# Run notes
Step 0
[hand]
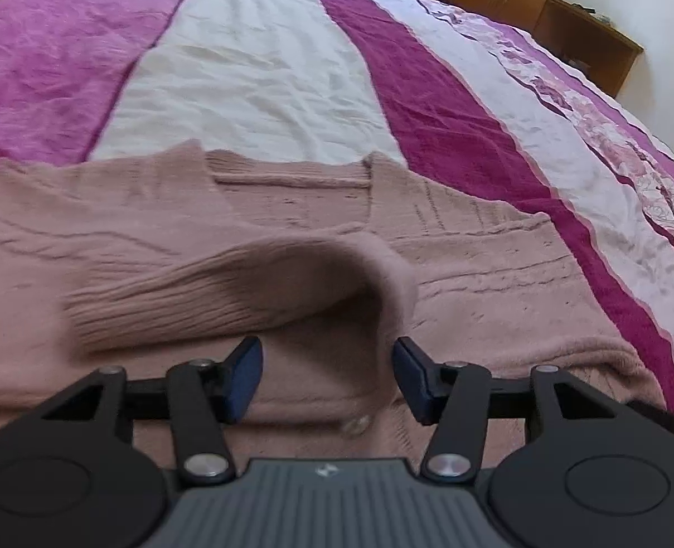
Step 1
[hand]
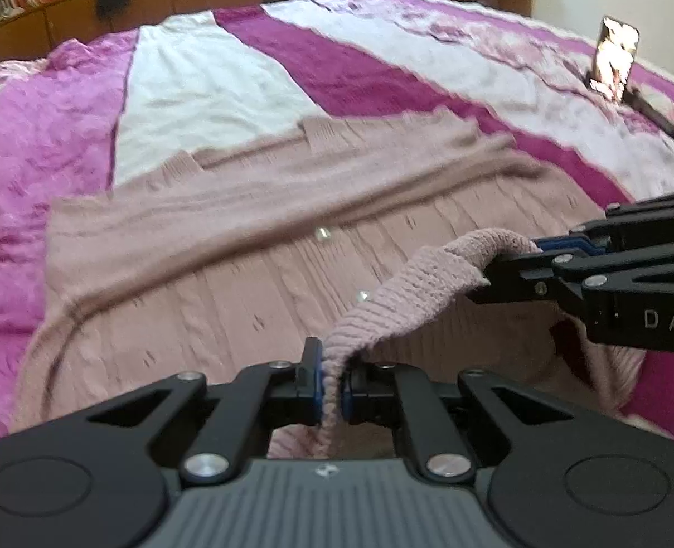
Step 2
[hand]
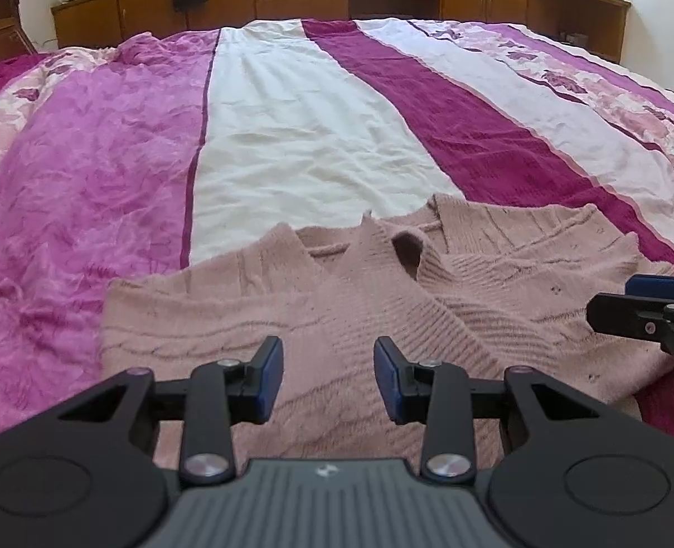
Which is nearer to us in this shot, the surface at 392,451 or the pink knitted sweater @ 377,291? the surface at 392,451
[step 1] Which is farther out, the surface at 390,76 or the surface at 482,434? the surface at 390,76
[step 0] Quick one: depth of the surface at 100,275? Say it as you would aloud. seven inches
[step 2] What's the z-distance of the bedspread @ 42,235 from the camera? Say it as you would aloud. thirteen inches
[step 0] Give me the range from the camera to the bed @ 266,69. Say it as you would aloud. seventeen inches
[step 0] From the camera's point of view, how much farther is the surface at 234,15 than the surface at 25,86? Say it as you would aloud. ten inches
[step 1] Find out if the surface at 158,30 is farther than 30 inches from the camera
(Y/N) Y
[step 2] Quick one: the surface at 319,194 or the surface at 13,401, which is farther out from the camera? the surface at 319,194
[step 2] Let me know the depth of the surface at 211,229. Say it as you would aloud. fifteen inches
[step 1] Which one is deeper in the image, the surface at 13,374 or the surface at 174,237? the surface at 174,237
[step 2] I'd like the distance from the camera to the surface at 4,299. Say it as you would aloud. twelve inches
